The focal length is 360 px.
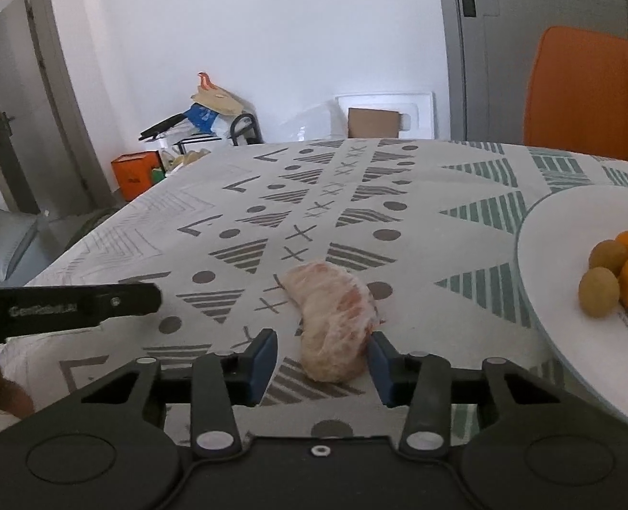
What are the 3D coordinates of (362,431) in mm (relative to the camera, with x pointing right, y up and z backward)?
(21, -78, -145)

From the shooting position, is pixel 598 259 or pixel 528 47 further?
pixel 528 47

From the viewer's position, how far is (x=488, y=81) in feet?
4.156

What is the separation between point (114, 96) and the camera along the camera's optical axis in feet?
6.907

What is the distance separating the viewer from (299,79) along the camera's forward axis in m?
1.616

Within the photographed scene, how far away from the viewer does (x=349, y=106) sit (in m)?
1.590

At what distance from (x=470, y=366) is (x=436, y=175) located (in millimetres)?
210

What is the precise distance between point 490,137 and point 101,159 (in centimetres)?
260.0

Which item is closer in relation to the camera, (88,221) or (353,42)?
(353,42)

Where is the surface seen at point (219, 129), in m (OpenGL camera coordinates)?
(-0.476, 0.627, -1.677)

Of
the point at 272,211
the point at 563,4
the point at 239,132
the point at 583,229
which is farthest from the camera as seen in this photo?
the point at 239,132

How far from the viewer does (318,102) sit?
1.656 m

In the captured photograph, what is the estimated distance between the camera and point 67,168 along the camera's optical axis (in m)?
2.317

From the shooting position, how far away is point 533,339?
0.522 ft

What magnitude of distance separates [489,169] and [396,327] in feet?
0.712

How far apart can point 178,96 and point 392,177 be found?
80.17 inches

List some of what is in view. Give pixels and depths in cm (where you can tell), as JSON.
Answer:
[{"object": "wedge", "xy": [335, 326], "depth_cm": 17.1}, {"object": "orange chair", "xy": [607, 98], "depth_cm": 43.3}, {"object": "white plate", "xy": [564, 319]}]

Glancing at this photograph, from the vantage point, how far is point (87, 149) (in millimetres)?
2237
